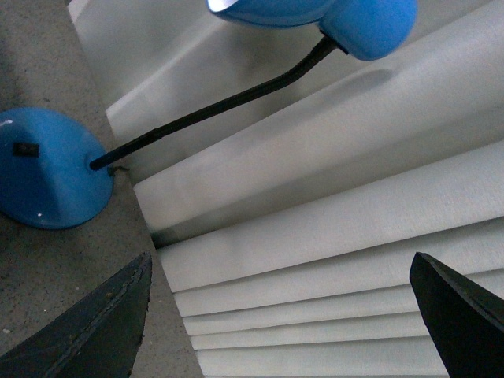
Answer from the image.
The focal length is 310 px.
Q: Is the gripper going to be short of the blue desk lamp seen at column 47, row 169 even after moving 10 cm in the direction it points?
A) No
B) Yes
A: B
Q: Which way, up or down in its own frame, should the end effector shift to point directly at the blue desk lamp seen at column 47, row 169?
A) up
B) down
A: B
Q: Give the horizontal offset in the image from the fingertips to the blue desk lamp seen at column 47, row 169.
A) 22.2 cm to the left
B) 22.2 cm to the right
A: A
